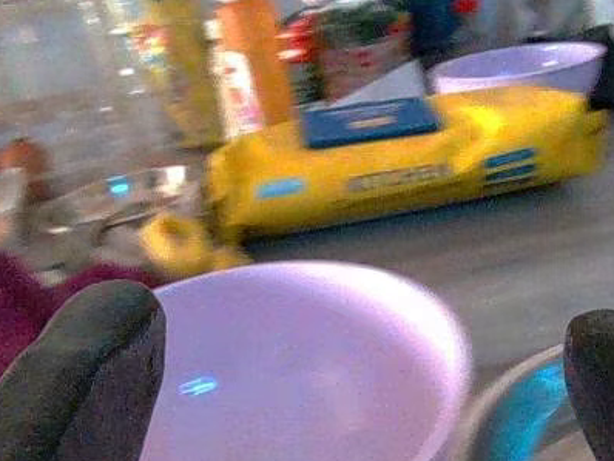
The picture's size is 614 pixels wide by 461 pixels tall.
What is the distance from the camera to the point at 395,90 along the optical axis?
512 millimetres

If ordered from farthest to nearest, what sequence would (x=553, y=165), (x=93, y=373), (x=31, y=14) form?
(x=31, y=14) > (x=553, y=165) > (x=93, y=373)

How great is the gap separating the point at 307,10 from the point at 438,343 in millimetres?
435

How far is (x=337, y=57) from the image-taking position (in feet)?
1.720

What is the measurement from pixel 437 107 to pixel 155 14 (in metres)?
0.299

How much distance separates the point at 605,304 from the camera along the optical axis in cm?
25.5

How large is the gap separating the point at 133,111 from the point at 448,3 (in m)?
0.310

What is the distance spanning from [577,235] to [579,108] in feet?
0.262

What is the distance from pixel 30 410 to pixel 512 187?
0.339 m

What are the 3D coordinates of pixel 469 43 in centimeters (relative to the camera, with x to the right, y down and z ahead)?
(14.7, -16.8, 57.2)

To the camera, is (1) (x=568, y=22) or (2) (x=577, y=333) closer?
(2) (x=577, y=333)

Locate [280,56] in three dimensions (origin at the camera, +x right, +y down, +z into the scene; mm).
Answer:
(-21, -135, 499)

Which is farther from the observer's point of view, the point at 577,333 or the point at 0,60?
the point at 0,60

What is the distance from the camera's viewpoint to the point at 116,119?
2.066ft

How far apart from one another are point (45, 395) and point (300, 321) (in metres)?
0.139

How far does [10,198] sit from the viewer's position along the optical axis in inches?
18.66

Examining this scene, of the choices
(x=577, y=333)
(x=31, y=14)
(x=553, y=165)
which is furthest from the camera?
(x=31, y=14)

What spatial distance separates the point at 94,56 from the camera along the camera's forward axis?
0.636 metres

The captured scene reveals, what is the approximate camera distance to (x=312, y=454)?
0.189 meters

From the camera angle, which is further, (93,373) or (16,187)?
(16,187)

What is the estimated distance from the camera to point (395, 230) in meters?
0.370

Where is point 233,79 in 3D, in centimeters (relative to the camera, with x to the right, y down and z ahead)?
(-5.6, -11.6, 49.6)

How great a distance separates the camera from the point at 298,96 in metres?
0.532
